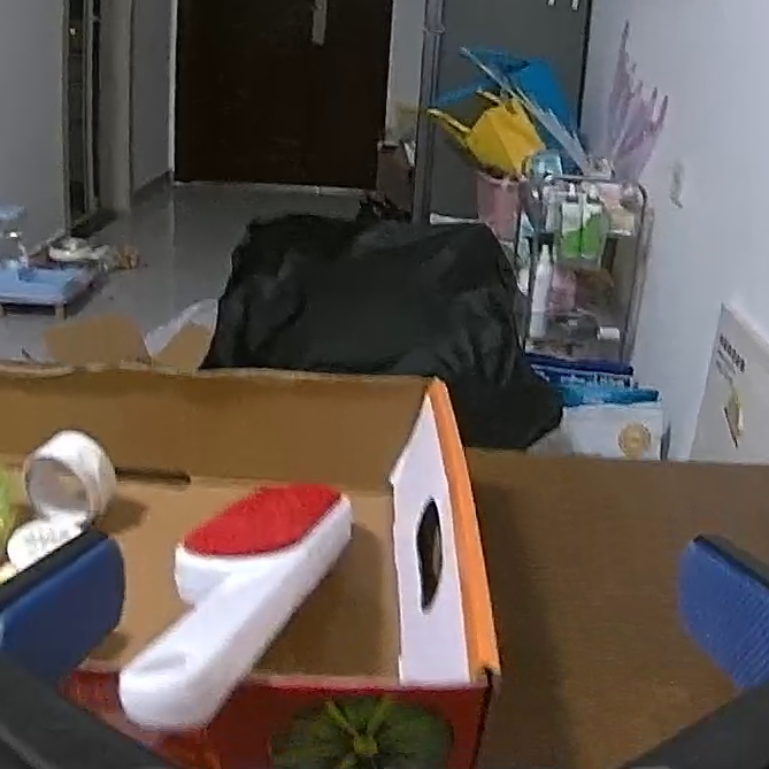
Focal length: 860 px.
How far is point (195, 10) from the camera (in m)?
4.390
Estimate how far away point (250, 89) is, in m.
4.546
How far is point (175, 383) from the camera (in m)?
0.449
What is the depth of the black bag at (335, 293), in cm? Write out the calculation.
True size ≈ 50.8 cm
Edge pixels: (232, 263), (522, 349)
Apparent size = √((522 - 232)² + (349 - 263)²) = 302 px
Depth = focal length · true size / apparent size = 860 · 50.8 / 302 = 144.7 cm
